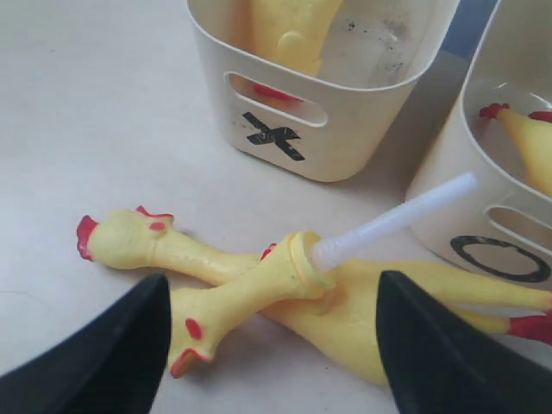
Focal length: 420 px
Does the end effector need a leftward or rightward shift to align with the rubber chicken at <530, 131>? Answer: right
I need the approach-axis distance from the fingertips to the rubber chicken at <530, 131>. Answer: 20.9 cm
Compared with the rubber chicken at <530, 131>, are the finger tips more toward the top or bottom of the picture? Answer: bottom
